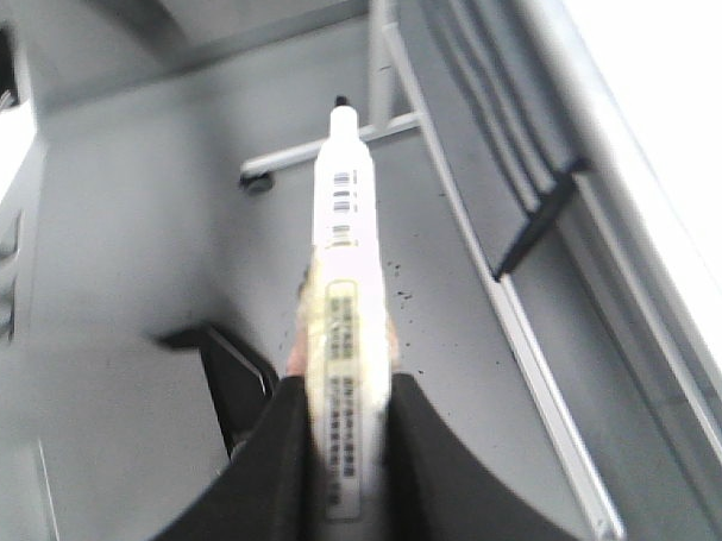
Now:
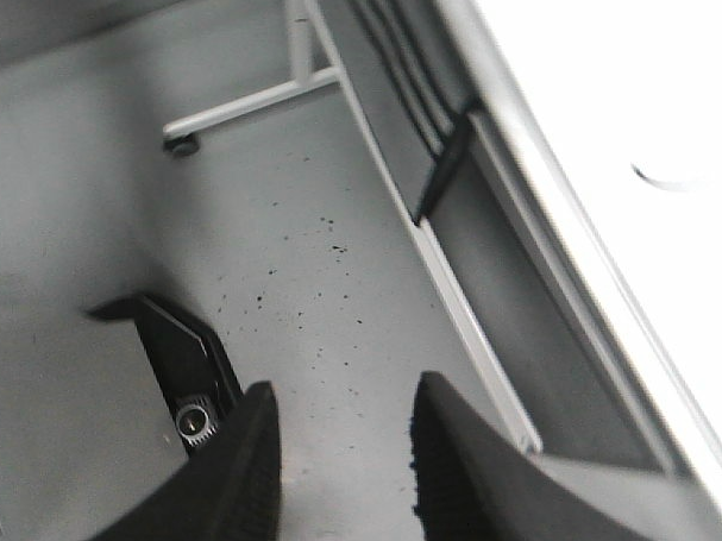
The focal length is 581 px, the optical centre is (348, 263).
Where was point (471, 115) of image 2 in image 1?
[577, 176]
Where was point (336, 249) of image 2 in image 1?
[400, 295]
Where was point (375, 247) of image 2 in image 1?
[441, 296]
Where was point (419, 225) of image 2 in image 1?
[498, 279]
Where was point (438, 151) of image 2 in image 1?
[533, 208]
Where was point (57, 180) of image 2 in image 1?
[138, 207]
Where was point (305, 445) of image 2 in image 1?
hidden
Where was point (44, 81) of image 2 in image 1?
[135, 114]
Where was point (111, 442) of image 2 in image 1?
[169, 474]
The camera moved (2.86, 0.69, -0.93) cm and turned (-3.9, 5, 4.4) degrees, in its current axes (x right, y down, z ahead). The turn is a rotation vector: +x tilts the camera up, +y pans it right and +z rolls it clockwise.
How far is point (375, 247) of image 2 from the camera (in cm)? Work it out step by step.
Match in image 1: (441, 296)
Lens distortion: small
With the camera's turn undone = (441, 296) rotated by (3.9, -5, -4.4) degrees = (390, 251)
Parallax in x = 390 − 375 = 15 px
Pixels from centre = 390 − 348 = 42 px
Depth = (focal length × move right − pixels from centre × move ahead) / parallax = (581 × 2.86 − 42 × (-0.93)) / 15 = (1661.66 − (-39.06)) / 15 = 1700.72 / 15 = 113.4 cm
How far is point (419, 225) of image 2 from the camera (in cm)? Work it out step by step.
Match in image 1: (498, 279)
Lens distortion: small
With the camera's turn undone = (498, 279) rotated by (3.9, -5, -4.4) degrees = (444, 230)
Parallax in x = 444 − 419 = 25 px
Pixels from centre = 444 − 348 = 96 px
Depth = (focal length × move right − pixels from centre × move ahead) / parallax = (581 × 2.86 − 96 × (-0.93)) / 25 = (1661.66 − (-89.28)) / 25 = 1750.94 / 25 = 70.0 cm
